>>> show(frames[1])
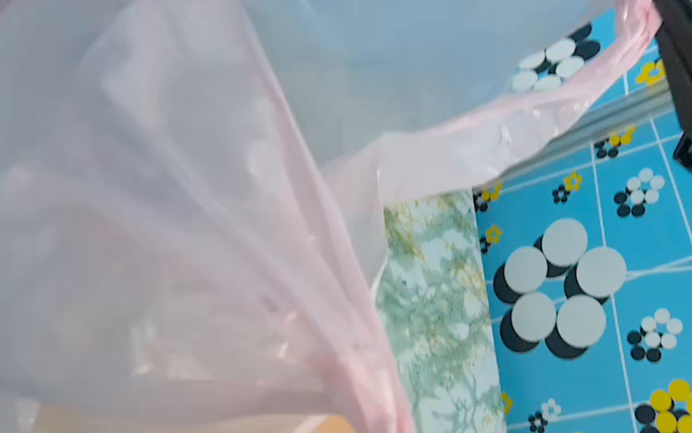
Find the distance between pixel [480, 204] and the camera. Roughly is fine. 986 mm
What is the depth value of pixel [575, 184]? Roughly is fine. 878 mm
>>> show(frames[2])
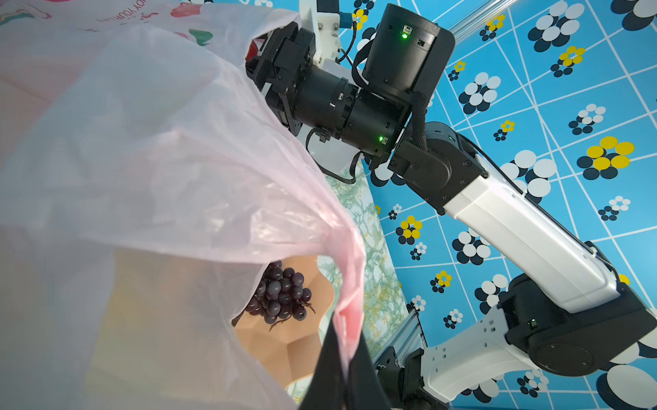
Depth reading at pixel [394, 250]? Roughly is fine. 816 mm
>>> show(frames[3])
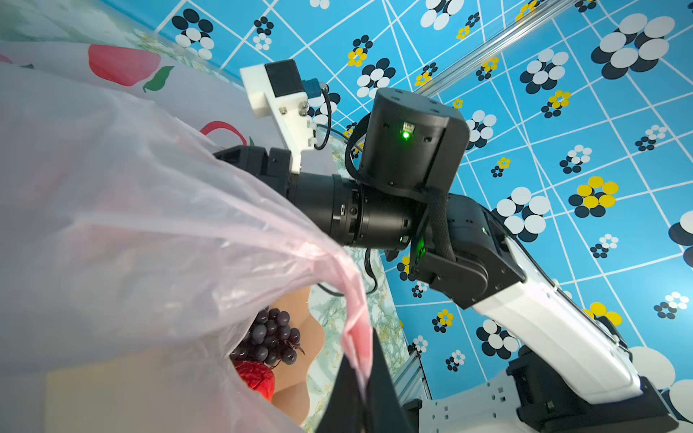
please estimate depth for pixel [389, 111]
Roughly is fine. 162 mm
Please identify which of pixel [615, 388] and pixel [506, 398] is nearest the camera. pixel [615, 388]
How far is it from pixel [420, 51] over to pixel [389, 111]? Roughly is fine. 640 mm
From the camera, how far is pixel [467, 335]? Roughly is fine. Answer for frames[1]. 766 mm
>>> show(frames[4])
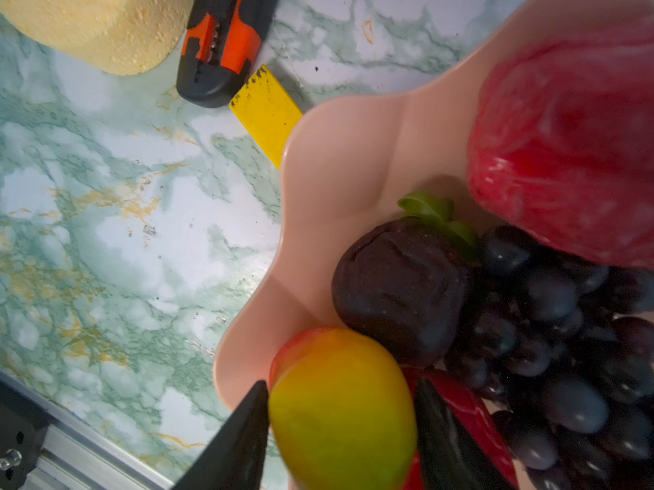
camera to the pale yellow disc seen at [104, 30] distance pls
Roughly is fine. 142 mm
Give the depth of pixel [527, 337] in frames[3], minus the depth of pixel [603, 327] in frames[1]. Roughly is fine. -559 mm
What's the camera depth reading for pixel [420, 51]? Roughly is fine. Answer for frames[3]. 684 mm
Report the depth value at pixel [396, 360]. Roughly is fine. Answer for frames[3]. 664 mm
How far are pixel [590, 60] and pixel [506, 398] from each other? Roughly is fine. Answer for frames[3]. 767 mm
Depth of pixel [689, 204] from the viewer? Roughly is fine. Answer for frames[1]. 753 mm
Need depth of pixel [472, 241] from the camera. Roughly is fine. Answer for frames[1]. 886 mm
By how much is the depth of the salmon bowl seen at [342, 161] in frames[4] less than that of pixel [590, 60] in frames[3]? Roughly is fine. 513 mm
